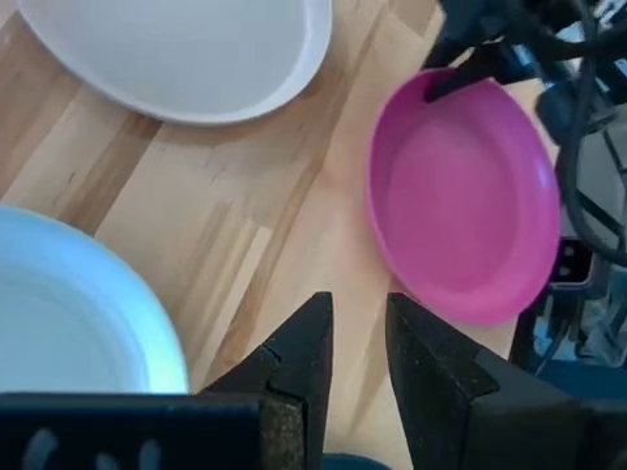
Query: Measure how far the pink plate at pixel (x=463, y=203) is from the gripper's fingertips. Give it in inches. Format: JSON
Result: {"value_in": 10.4}
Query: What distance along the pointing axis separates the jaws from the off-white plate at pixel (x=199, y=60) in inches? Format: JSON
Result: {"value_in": 7.2}
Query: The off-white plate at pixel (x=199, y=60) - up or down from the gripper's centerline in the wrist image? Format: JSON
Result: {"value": "up"}
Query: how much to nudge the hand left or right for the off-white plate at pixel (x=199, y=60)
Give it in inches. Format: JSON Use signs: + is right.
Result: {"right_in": -3.5}
